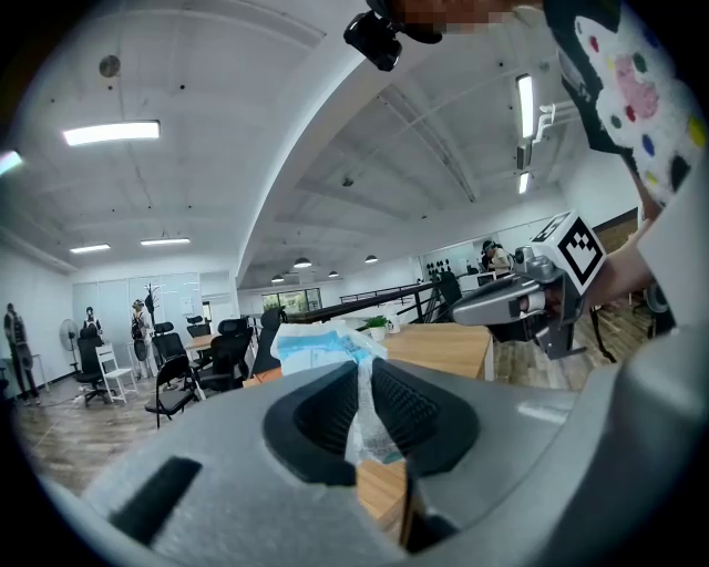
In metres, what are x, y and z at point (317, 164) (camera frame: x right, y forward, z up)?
(-0.832, 2.882, 2.311)

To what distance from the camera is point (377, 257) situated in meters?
6.545

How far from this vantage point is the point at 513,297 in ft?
0.461

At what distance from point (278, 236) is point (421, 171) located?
15.495 ft

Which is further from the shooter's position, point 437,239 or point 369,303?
point 437,239

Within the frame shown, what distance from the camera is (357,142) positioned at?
2.510 m

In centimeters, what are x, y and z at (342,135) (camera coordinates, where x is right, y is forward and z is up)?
(-28.0, 231.0, 246.6)

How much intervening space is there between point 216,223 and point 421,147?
17.967ft

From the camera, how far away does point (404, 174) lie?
3643mm

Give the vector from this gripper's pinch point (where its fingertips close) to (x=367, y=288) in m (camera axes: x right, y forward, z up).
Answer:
(0.280, 5.952, -0.233)

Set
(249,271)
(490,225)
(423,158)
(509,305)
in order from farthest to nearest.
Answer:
(249,271)
(490,225)
(423,158)
(509,305)

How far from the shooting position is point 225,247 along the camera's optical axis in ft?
14.040

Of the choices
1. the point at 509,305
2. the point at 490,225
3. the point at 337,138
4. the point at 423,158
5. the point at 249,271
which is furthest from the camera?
the point at 249,271

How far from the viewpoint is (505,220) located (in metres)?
4.354

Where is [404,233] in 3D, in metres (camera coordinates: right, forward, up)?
(1.803, 6.374, 1.888)

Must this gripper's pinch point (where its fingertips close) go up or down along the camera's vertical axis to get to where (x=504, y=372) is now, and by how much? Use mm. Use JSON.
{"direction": "down", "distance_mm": 908}

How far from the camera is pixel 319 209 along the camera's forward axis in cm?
456.7

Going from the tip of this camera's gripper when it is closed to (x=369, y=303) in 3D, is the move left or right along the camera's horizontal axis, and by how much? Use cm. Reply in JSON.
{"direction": "right", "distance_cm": 8.5}

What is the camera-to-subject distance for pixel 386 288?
601.4 cm

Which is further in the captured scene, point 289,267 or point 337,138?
point 289,267

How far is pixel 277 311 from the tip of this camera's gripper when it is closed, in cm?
114.2

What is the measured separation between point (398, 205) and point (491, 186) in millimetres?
3121

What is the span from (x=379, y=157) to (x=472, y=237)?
172.23 inches

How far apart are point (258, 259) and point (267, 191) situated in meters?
5.018

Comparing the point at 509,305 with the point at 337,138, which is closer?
the point at 509,305

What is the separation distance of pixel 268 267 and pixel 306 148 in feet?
19.277

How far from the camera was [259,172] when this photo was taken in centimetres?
268.3
